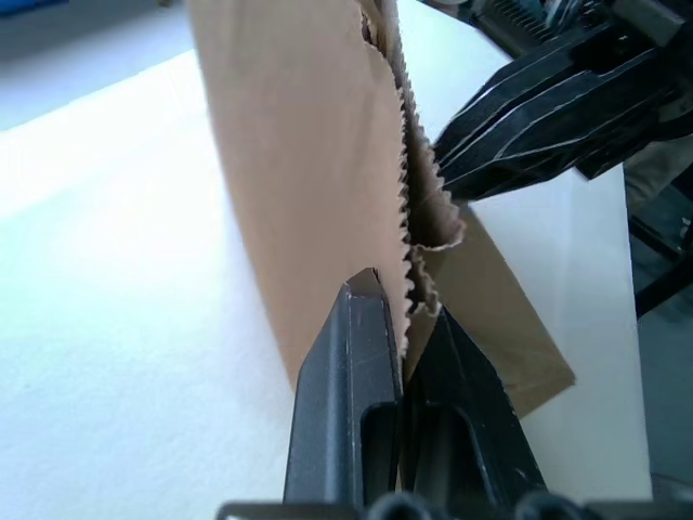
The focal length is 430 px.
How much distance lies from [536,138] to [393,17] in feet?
0.174

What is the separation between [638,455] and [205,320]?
0.214 meters

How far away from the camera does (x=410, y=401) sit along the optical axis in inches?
2.53

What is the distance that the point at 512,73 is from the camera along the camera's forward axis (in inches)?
4.71

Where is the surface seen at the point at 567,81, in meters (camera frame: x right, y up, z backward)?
(0.061, 0.050, -0.115)

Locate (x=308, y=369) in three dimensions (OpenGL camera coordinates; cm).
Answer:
(-0.6, -1.7, -6.8)

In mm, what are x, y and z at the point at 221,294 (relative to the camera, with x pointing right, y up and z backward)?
(-59, -14, -202)

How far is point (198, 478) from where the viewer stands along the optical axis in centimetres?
15.2

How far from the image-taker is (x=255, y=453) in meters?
0.162

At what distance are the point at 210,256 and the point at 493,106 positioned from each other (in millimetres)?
151

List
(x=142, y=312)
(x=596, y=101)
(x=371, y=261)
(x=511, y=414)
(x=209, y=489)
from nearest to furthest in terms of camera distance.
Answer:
(x=511, y=414)
(x=371, y=261)
(x=596, y=101)
(x=209, y=489)
(x=142, y=312)

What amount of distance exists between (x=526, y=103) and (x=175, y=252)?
0.168 m

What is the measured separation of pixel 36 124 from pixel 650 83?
28.8 centimetres

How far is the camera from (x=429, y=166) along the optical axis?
0.236 feet

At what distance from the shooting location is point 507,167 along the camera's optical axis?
0.111 meters

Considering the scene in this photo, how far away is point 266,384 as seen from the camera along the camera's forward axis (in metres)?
0.180

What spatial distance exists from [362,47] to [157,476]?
15.2 centimetres

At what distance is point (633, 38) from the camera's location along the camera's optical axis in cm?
12.2

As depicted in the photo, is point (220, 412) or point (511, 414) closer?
point (511, 414)

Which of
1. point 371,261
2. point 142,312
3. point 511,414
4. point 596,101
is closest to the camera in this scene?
point 511,414

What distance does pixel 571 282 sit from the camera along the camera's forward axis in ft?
0.890

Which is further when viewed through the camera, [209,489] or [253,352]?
[253,352]

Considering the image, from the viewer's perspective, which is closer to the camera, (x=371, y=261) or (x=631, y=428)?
(x=371, y=261)
